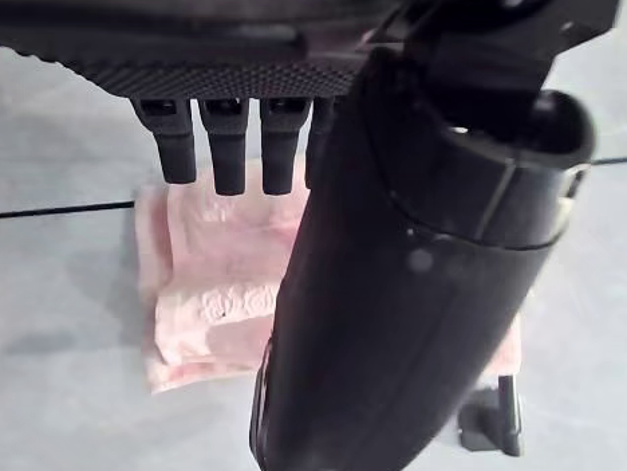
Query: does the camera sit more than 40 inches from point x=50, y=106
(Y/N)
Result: N
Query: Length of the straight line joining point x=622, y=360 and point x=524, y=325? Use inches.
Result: 3.8 inches
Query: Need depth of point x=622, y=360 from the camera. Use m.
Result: 0.419 meters
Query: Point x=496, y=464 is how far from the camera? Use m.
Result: 0.418 meters
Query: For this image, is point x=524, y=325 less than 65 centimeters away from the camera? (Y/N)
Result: Y
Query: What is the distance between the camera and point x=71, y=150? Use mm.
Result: 442 millimeters
